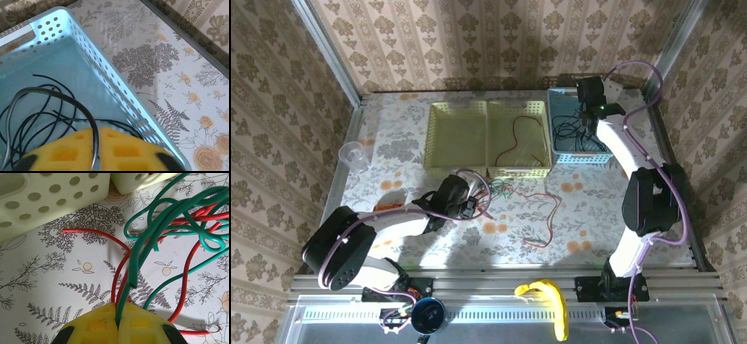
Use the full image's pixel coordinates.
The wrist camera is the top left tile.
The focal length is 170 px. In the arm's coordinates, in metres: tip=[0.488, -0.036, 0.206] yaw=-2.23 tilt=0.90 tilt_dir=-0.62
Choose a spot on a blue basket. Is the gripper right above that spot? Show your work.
Blue basket: pixel (84, 39)
Where the gripper would land: (96, 136)
Offset right in the picture ≈ -0.020 m
Offset up in the picture ≈ 0.154 m
Picture right, in the arm's axes = (cos(yaw), sin(yaw)) = (cos(-2.23), sin(-2.23)) = (-0.612, -0.790)
Picture up, in the arm's axes = (-sin(yaw), cos(yaw)) = (0.790, -0.612)
Move = offset right × picture right + offset up × picture up = -0.020 × (-0.612, -0.790) + 0.154 × (0.790, -0.612) = (0.134, -0.078) m
New position = tip + move = (0.488, -0.036) + (0.134, -0.078) = (0.622, -0.114) m
Length of the move = √(0.134² + (-0.078)²) = 0.155 m
Lined up (within 0.02 m)? 0.155 ≥ 0.02, so no
